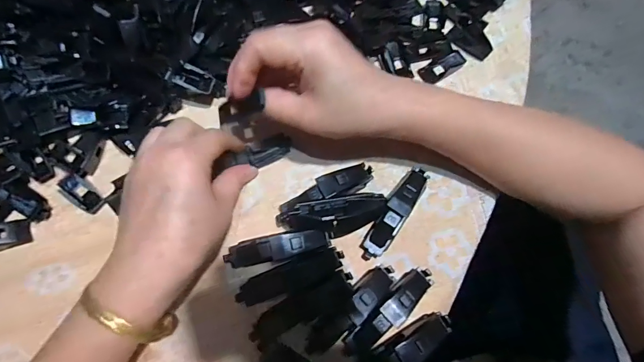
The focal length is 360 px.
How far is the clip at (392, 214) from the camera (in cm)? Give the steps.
Opposite edges: (420, 168), (365, 260)
Physical size ~ 8.2 cm
Apparent size = sqrt((420 - 365)**2 + (260 - 168)**2) = 107 px
Depth = focal length * physical size / apparent size = 360 * 8.2 / 107 = 27.6 cm
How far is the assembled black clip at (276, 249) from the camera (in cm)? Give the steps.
Opposite edges: (223, 259), (328, 238)
Physical size ~ 7.9 cm
Apparent size = sqrt((328 - 223)**2 + (259 - 238)**2) = 107 px
Depth = focal length * physical size / apparent size = 360 * 7.9 / 107 = 26.6 cm
